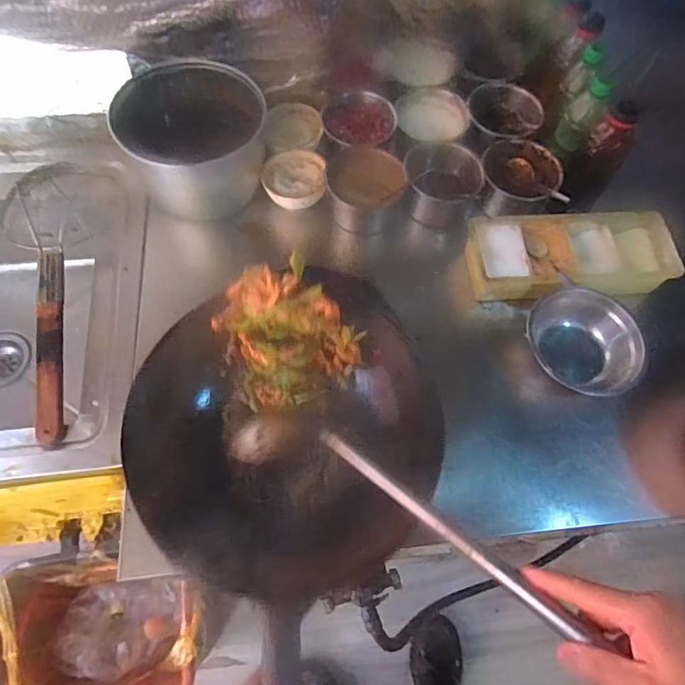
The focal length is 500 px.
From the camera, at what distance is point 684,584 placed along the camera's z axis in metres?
1.413

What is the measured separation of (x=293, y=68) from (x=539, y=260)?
1.661 ft

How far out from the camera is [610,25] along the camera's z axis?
2.709 feet

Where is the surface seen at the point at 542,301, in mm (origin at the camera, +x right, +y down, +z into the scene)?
(290, -60, 729)

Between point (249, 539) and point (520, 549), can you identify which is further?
point (520, 549)

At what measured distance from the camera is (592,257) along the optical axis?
31.76 inches

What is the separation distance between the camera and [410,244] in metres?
0.905

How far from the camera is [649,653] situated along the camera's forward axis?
334mm

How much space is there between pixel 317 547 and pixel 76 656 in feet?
2.366

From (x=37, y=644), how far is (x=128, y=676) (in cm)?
18.0

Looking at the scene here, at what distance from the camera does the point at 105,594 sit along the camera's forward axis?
1.016 meters

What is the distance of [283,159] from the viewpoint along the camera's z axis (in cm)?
85.0

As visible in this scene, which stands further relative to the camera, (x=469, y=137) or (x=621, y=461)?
(x=469, y=137)

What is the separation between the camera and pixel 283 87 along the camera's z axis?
841mm

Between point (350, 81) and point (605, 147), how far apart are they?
42.0 centimetres

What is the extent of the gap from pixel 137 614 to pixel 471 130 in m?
1.162

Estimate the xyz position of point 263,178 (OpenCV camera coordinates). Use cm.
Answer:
(-13.2, -27.4, 83.5)

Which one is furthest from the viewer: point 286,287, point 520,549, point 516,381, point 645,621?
point 520,549

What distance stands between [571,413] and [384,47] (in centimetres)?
64.9

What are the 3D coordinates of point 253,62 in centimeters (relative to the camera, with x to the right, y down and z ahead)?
(-14.6, -45.8, 82.0)

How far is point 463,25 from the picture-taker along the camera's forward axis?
0.821 metres

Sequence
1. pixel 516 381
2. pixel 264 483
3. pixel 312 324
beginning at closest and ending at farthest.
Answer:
pixel 312 324 → pixel 264 483 → pixel 516 381

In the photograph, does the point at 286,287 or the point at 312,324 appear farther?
the point at 312,324
